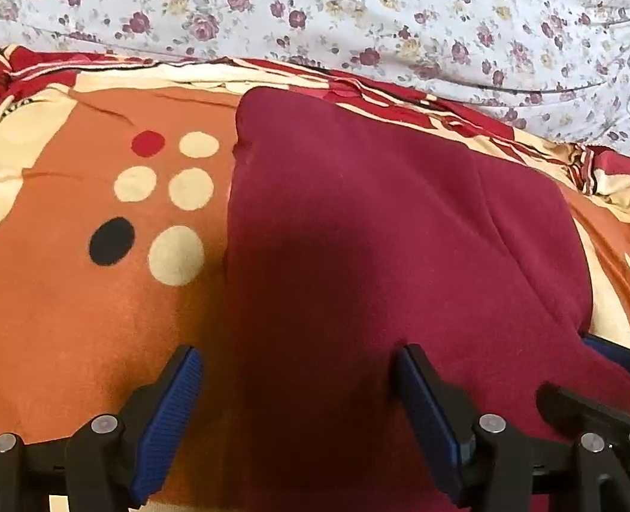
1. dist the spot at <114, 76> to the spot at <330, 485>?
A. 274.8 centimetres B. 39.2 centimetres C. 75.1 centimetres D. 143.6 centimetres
B
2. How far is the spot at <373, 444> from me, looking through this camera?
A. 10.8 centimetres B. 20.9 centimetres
A
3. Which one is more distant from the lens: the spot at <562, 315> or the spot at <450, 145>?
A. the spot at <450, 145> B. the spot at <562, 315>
A
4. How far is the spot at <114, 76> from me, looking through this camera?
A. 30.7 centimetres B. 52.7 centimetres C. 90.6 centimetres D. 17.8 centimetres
A
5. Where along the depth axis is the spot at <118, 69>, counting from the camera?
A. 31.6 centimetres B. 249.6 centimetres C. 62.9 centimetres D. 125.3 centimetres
A
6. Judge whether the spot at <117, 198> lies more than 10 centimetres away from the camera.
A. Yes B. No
A
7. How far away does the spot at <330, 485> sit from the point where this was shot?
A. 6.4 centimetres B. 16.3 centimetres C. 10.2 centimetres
C
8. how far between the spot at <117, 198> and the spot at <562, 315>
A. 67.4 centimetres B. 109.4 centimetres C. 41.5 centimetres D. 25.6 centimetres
D
